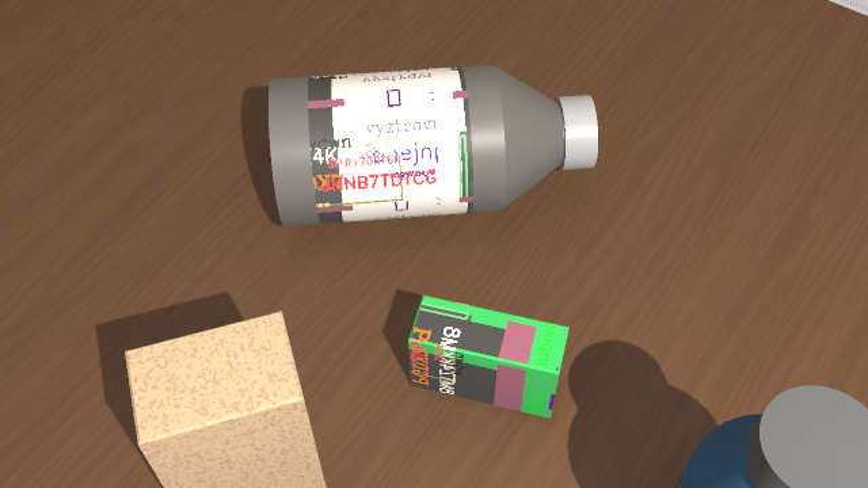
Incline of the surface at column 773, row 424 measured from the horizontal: 0 deg
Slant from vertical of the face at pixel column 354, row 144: 52 deg
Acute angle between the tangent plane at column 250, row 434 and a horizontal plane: 90 deg
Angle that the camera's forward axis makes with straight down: 35 deg
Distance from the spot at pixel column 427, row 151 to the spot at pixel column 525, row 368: 9.2 cm
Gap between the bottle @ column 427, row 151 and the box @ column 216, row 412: 8.4 cm
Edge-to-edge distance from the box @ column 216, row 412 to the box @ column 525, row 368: 4.2 cm
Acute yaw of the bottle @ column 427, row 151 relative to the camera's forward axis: 86 deg
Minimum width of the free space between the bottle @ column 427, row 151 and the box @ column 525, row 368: 4.6 cm
